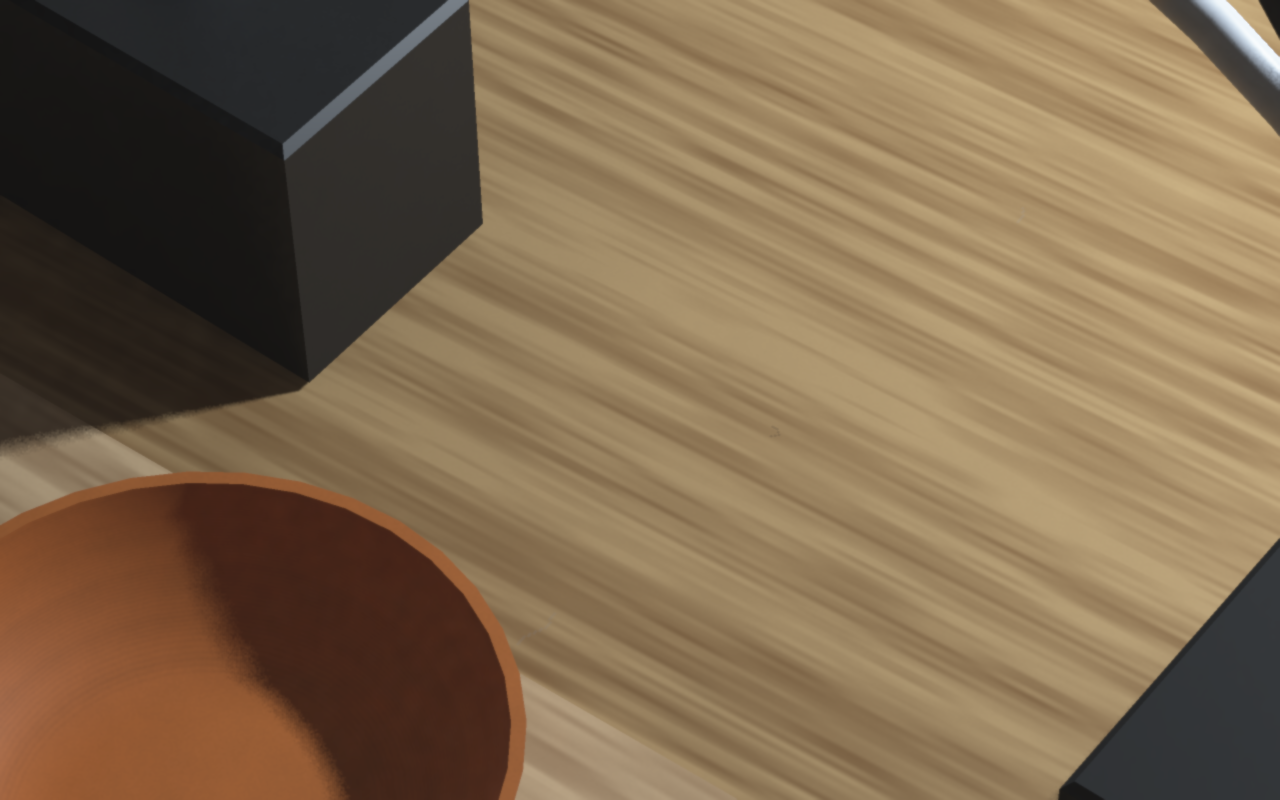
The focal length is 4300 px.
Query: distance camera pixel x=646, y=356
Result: I'd estimate 0.934 m.
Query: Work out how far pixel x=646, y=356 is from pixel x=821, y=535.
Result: They're about 0.062 m apart.
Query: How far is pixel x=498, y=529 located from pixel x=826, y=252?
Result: About 0.106 m, straight-line.
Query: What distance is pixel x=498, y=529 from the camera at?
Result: 0.903 m or so.
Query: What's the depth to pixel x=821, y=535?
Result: 0.901 m.
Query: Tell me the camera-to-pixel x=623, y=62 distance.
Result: Around 0.993 m.
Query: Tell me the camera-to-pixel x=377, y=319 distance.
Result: Around 0.939 m.
